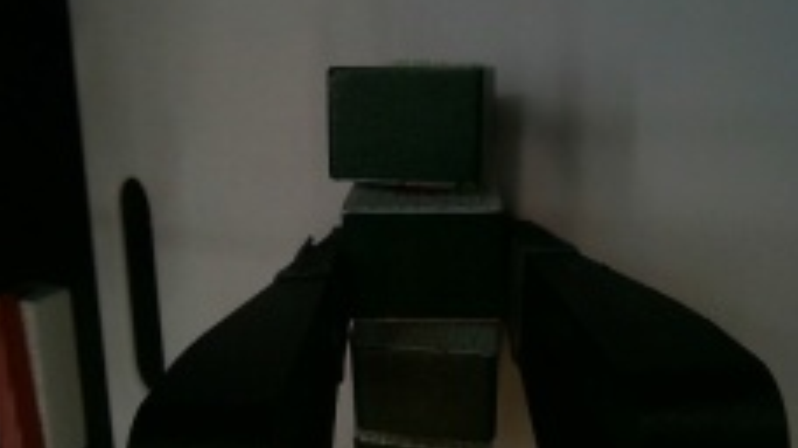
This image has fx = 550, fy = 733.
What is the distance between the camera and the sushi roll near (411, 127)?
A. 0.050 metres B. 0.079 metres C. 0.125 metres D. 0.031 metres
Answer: C. 0.125 metres
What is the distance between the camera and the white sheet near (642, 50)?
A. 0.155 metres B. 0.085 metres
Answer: A. 0.155 metres
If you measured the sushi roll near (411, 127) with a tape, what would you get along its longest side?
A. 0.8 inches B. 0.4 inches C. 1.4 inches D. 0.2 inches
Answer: C. 1.4 inches
